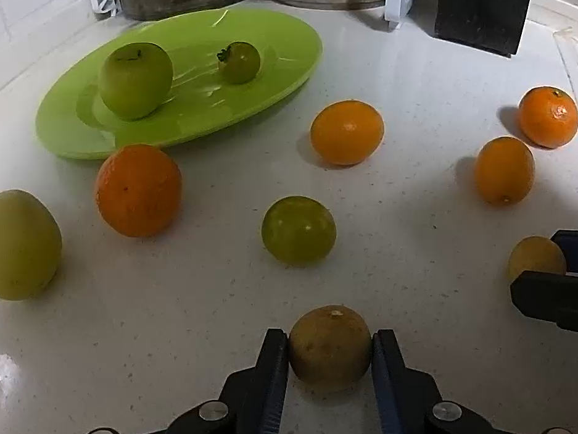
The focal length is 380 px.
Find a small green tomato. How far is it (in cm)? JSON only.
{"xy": [240, 61], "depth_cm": 22.2}
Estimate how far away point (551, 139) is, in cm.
20.0
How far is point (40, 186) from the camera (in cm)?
18.7
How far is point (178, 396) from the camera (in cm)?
12.2
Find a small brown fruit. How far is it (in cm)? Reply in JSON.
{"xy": [329, 365], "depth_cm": 10.9}
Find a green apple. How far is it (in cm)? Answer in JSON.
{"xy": [135, 79], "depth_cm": 18.5}
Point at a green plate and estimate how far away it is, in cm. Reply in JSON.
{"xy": [272, 35], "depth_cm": 27.3}
